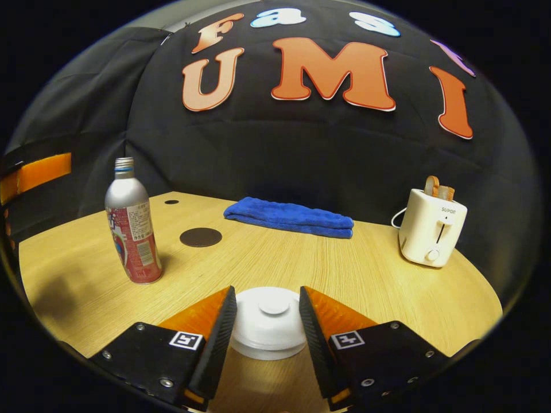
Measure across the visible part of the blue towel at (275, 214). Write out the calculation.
Physical size ≈ 37.8 cm
Endpoints: (227, 207), (353, 227)
Size in the image = √((353 - 227)² + (227 - 207)²) = 128 px
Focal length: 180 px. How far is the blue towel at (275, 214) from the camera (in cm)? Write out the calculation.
Depth = focal length × physical size / size in the image = 180 × 37.8 / 128 = 53.2 cm
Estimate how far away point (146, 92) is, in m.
0.599
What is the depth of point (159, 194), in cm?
79.6
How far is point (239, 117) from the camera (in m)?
0.569
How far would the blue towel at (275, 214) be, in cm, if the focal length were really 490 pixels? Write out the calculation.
Depth = focal length × physical size / size in the image = 490 × 37.8 / 128 = 144.7 cm
